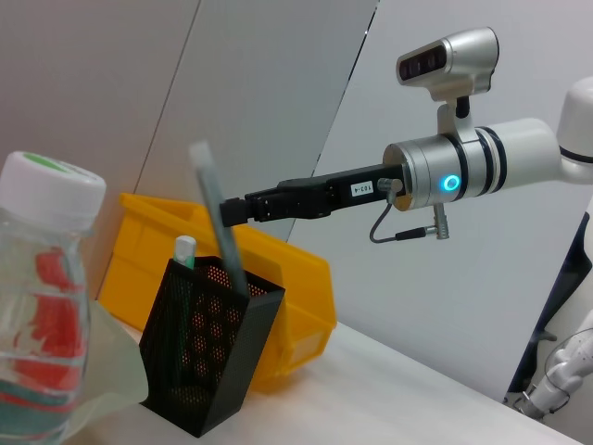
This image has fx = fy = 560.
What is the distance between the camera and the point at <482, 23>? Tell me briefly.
33.2 inches, roughly.
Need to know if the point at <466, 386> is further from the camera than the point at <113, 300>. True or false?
True
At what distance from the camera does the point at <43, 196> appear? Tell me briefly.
Approximately 7.0 inches.
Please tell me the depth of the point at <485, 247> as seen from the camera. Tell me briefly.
32.9 inches.
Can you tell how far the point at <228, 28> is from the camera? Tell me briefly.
About 24.0 inches from the camera.
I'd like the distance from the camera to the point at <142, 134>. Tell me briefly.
I'd estimate 21.9 inches.
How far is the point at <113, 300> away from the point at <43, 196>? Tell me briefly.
Around 15.8 inches, point to point.
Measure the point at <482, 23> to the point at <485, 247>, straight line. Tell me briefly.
roughly 13.1 inches
